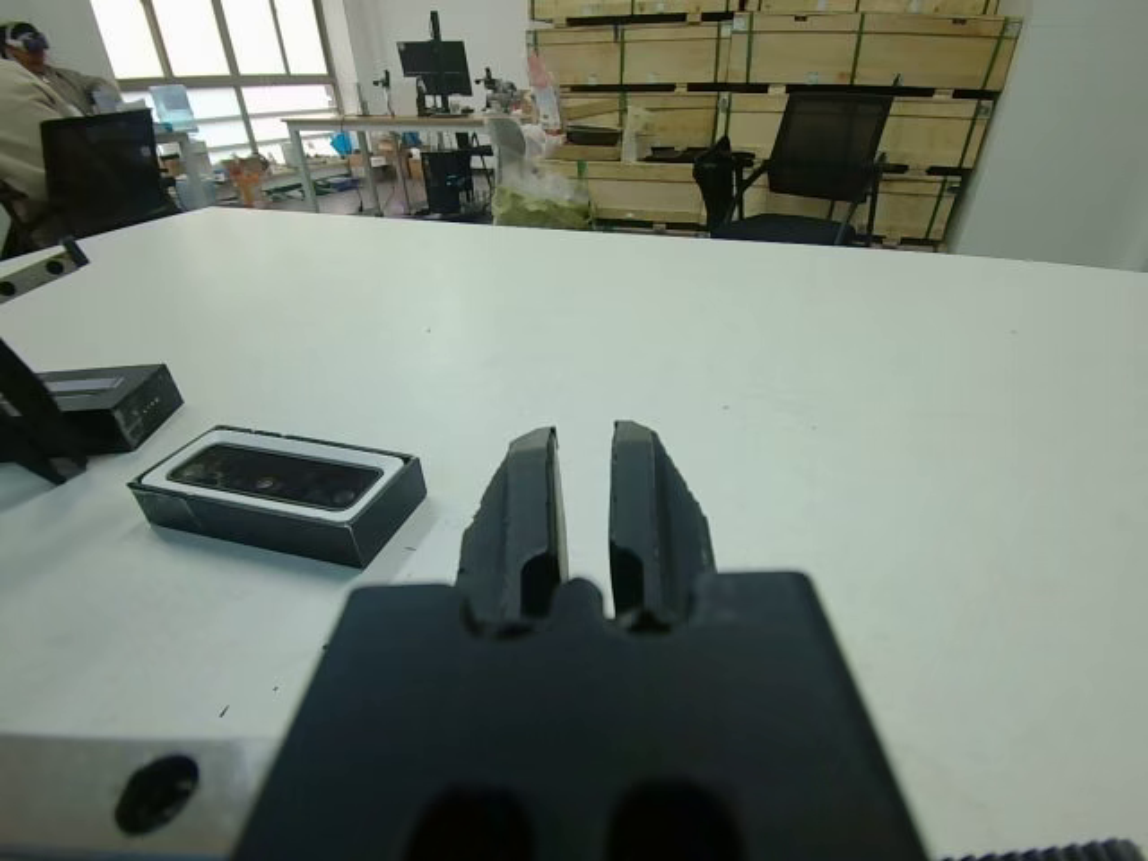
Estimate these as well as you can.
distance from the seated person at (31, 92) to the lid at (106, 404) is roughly 98.3 inches
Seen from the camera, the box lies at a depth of 7.8 inches.
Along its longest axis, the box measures 4.3 inches.
